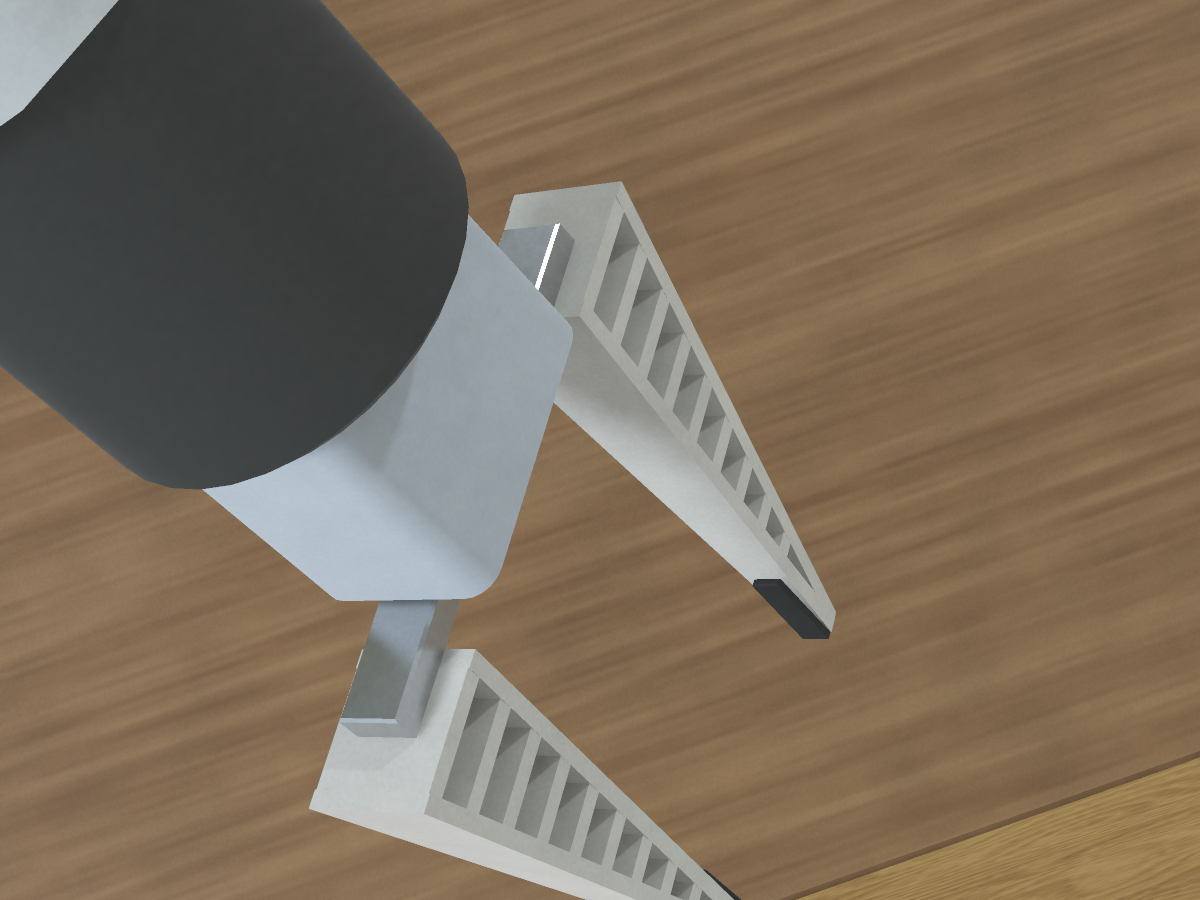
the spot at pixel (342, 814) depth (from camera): 0.386 m
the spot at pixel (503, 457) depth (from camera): 0.383 m
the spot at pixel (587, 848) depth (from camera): 0.421 m
